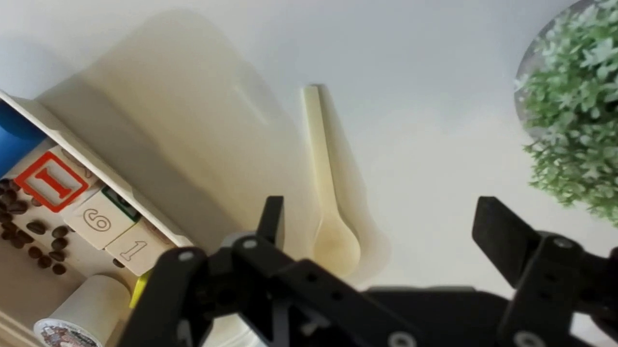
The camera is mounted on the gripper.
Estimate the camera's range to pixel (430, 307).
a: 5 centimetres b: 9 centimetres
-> b
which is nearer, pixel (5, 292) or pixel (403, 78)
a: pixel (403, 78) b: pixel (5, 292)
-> a
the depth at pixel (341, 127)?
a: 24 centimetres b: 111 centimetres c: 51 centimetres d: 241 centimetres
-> a
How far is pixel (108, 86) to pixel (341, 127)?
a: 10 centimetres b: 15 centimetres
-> b
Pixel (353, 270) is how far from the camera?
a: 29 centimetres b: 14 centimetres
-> a
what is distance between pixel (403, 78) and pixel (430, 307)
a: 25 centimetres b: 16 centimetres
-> b
